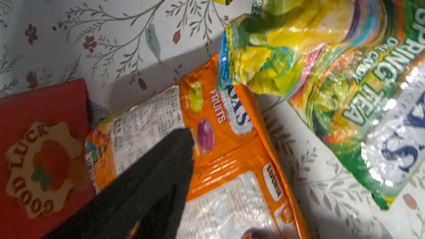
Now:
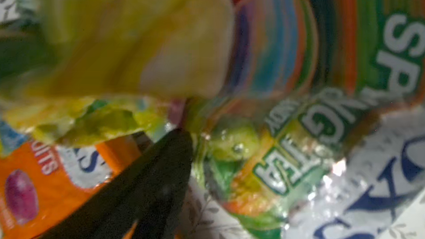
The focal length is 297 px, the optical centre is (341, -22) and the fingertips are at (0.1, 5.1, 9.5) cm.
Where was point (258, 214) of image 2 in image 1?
[347, 140]
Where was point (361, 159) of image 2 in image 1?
[407, 91]
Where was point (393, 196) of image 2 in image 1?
out of view
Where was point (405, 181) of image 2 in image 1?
out of view
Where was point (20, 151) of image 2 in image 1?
[206, 108]
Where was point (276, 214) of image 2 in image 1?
[358, 138]
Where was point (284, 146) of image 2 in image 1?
[364, 89]
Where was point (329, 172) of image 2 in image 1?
[390, 101]
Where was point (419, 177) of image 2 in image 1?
out of view
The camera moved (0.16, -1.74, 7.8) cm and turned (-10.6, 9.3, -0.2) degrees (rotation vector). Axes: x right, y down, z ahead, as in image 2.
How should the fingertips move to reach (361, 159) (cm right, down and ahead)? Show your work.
In image 1: (407, 91)
Lens distortion: small
With the camera's turn undone = (407, 91) rotated by (10.6, -9.3, 0.2) degrees = (355, 30)
Shift in y = 30 - 159 = -129 px
Pixels from centre = 30 - (-22) = 52 px
Depth = (focal length · move down - pixels from centre · move ahead) / shift = (297 · (-1.74) - 52 · 7.8) / (-129) = (-516.78 - 405.6) / (-129) = -922.38 / (-129) = 7.2 cm
Right of the camera ≈ 0.5 cm
Down from the camera ≈ 4.1 cm
From the fingertips = (right, down, depth) - fingertips = (0.5, 4.1, 7.2) - (0.1, 5.1, 9.5) = (0.4, -1.0, -2.3) cm
Between the fingers? no
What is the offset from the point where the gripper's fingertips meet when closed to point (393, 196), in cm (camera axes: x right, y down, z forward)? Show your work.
In image 1: out of view, so can't triangulate
Depth by eye ≈ 7.8 cm
Right of the camera ≈ 1.4 cm
Down from the camera ≈ 5.3 cm
From the fingertips = (right, down, depth) - fingertips = (1.4, 5.3, 7.8) - (0.1, 5.1, 9.5) = (1.3, 0.2, -1.7) cm
Between the fingers? yes
